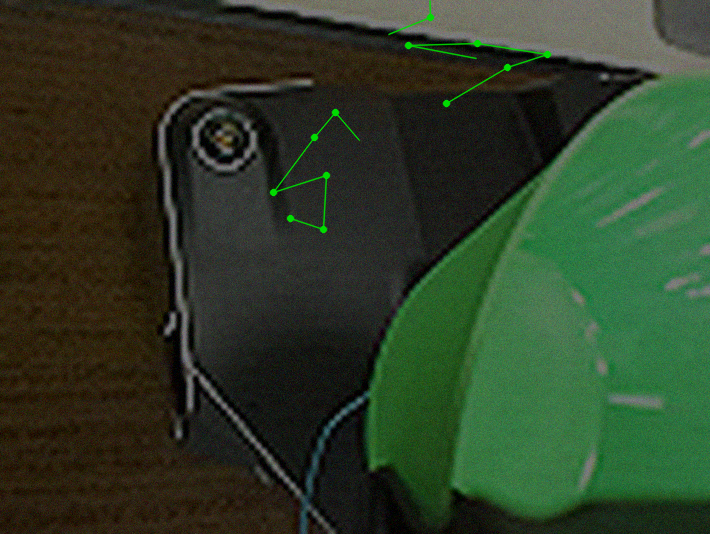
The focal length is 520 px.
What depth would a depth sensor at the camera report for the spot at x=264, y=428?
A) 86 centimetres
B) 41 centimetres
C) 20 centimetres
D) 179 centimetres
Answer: B) 41 centimetres
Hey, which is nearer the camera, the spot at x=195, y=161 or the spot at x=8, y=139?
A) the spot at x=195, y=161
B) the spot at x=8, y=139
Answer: A) the spot at x=195, y=161
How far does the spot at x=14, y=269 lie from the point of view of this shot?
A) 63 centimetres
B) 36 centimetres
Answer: A) 63 centimetres
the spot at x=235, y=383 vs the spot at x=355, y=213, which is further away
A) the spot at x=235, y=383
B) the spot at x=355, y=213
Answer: B) the spot at x=355, y=213
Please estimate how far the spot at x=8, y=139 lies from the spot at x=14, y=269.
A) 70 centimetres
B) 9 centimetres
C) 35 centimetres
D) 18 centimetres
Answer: D) 18 centimetres
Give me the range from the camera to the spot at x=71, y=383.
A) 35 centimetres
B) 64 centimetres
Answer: B) 64 centimetres
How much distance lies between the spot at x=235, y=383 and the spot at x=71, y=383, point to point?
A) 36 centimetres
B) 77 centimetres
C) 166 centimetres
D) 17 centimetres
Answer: A) 36 centimetres
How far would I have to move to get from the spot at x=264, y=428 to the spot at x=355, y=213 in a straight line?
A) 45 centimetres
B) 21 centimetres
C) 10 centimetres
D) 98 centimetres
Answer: B) 21 centimetres
